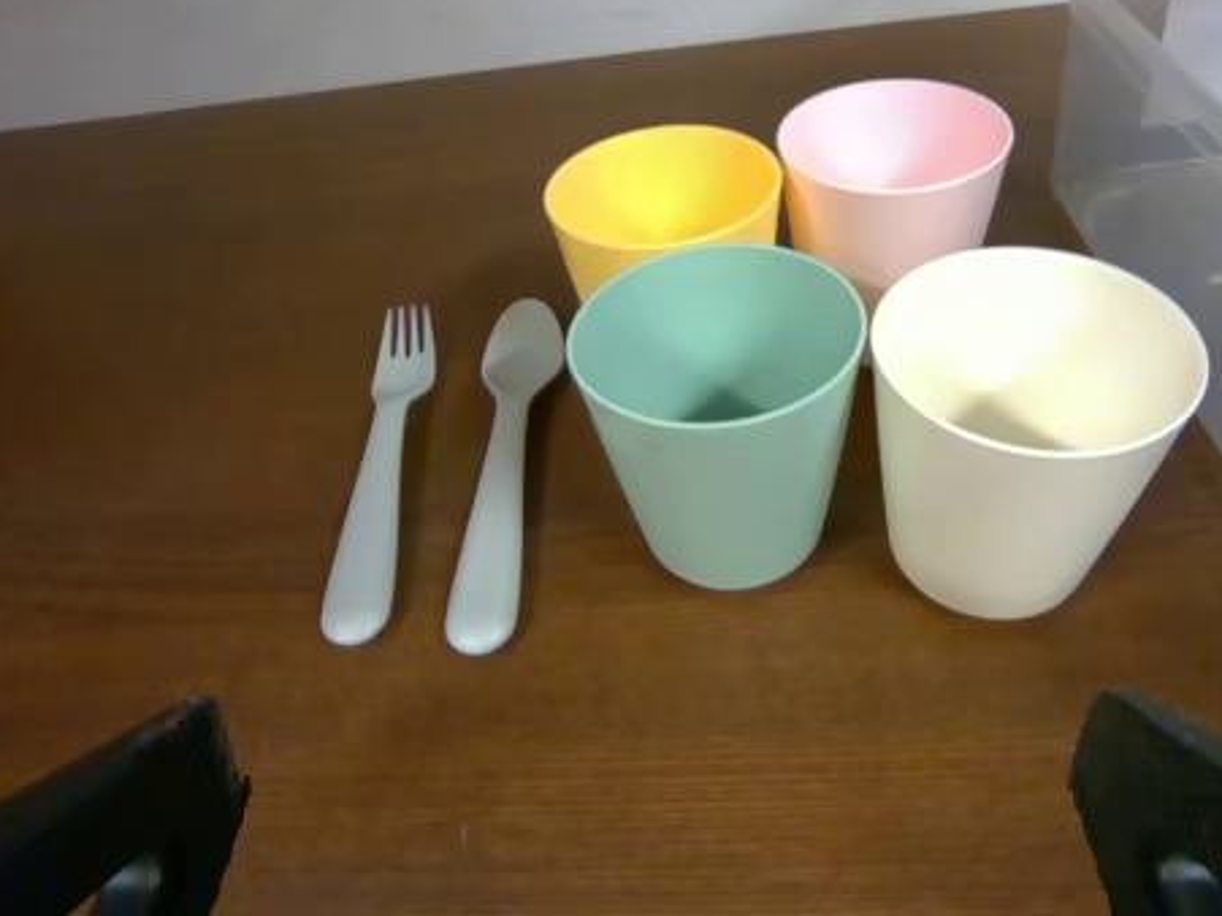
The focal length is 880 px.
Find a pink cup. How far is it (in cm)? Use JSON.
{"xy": [895, 144], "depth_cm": 32.1}
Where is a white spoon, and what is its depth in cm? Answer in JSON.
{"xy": [521, 356], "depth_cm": 35.5}
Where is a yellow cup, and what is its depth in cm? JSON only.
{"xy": [667, 188], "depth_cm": 31.9}
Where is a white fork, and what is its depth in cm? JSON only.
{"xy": [359, 586], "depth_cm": 28.5}
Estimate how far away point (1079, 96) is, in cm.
34.7
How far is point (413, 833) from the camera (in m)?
0.232
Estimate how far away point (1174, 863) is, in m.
0.081
